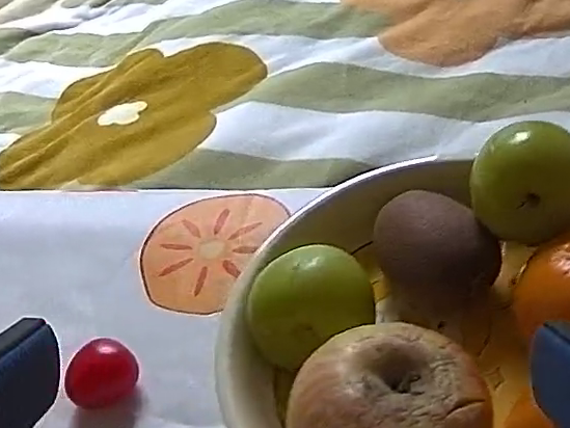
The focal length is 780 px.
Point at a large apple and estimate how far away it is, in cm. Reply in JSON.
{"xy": [530, 178], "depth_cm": 30.8}
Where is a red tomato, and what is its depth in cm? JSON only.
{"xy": [103, 370], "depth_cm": 32.8}
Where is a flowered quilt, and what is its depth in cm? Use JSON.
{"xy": [305, 14], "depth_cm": 89.5}
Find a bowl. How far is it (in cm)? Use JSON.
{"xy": [253, 389], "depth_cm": 30.1}
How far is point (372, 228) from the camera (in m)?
0.369
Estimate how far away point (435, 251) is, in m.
0.325
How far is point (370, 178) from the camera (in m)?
0.368
